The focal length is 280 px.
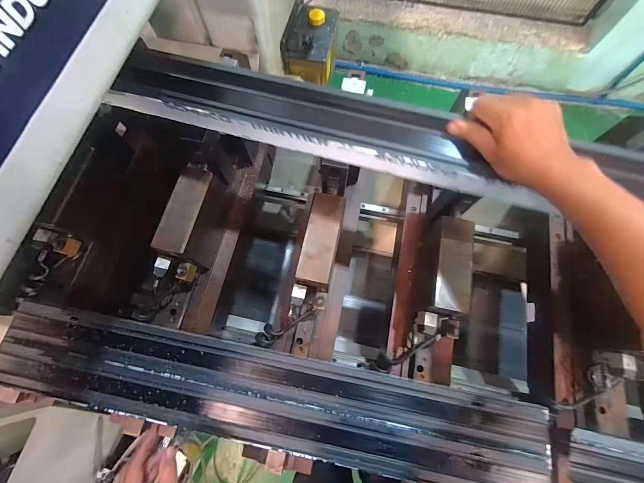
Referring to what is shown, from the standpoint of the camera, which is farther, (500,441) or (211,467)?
(211,467)

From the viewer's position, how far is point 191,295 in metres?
0.648

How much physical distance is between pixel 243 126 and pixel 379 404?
1.726 feet

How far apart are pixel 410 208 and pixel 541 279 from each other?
0.367 metres

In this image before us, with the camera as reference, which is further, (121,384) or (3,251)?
(121,384)

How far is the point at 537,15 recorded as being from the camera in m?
1.888

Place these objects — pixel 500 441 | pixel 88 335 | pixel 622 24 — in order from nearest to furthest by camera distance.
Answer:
pixel 500 441 < pixel 88 335 < pixel 622 24

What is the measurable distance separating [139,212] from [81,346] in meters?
0.352

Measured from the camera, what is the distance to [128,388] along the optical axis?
528 millimetres

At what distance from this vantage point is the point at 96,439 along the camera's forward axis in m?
1.251

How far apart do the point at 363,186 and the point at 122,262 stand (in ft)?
2.363

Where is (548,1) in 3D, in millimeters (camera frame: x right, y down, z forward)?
(1442, -1531, 1812)

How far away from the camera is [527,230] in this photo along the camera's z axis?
0.775 meters

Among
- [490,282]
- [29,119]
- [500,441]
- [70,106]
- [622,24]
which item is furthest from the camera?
[622,24]

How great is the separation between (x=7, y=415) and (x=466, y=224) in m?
1.350

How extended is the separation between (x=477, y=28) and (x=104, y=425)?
304.6 centimetres

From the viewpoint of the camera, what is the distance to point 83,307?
0.676 m

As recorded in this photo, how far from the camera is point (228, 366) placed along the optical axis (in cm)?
54.4

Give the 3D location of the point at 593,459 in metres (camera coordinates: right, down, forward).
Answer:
(0.462, 0.370, 0.484)

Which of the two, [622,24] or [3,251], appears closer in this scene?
[3,251]

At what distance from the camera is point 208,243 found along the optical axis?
0.689 metres

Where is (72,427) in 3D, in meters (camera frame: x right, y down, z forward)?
(-1.011, 0.751, 1.151)

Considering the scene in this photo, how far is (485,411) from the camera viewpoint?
0.510m
